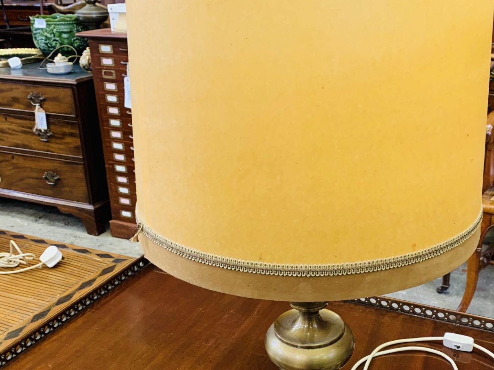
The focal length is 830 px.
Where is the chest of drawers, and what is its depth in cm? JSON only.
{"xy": [115, 126], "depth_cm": 323.6}
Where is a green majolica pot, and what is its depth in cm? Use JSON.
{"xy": [57, 34], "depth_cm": 357.5}
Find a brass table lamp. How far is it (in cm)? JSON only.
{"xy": [311, 93], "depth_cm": 90.2}
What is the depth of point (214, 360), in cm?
144.4
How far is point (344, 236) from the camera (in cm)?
96.0
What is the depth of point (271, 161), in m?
0.927
